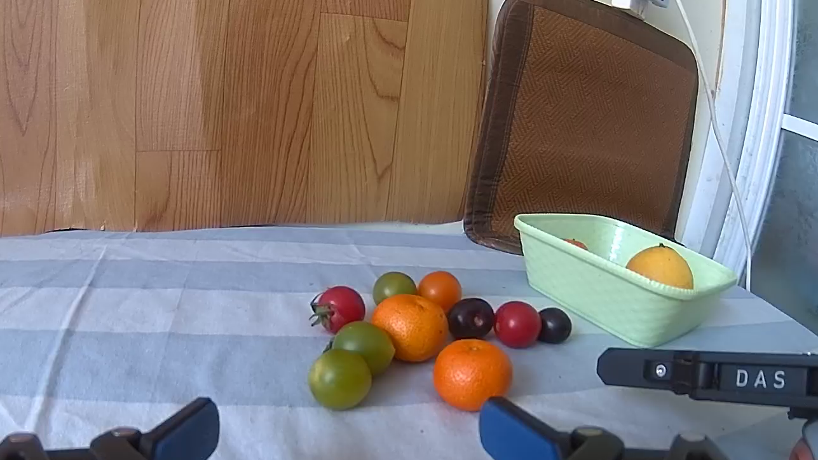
Please report the distance between the lens and the striped cloth. (in cm)
23.5 centimetres
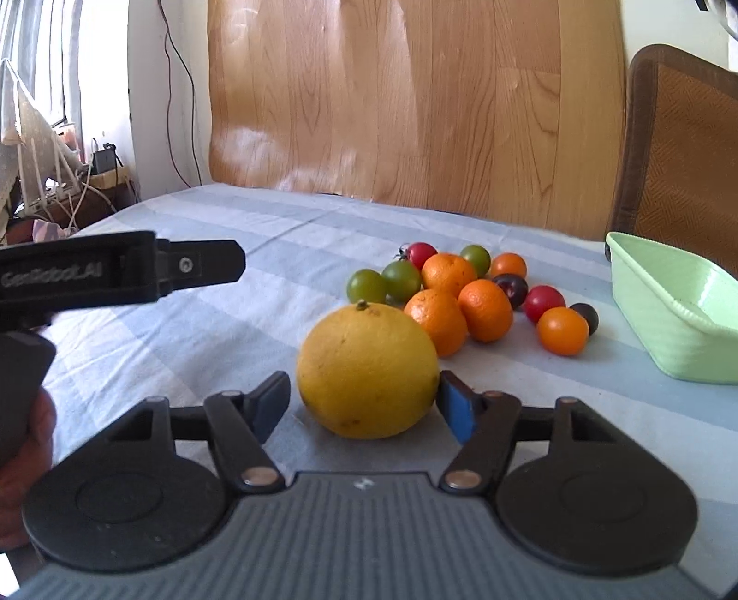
Please report the distance between the lens and the lemon. (in cm)
12.1 centimetres
